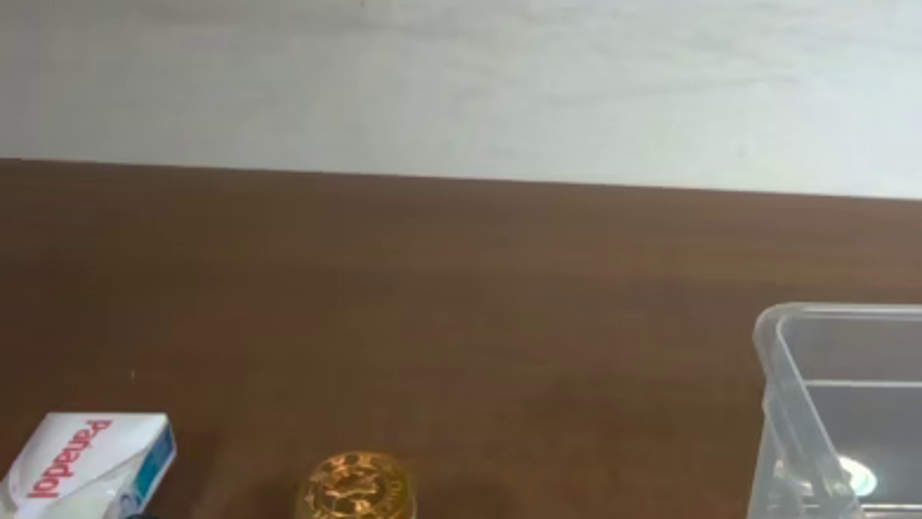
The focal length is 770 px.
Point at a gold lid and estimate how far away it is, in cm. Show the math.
Location: (357, 489)
Edges: (298, 503), (413, 503)
Apparent span = 413 - 298 = 115 px
True span ≈ 3.9 cm
Distance = focal length · true span / apparent span = 770 · 3.9 / 115 = 26.1 cm
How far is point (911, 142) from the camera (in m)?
0.612
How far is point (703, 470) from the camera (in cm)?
35.0
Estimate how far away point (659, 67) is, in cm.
58.7
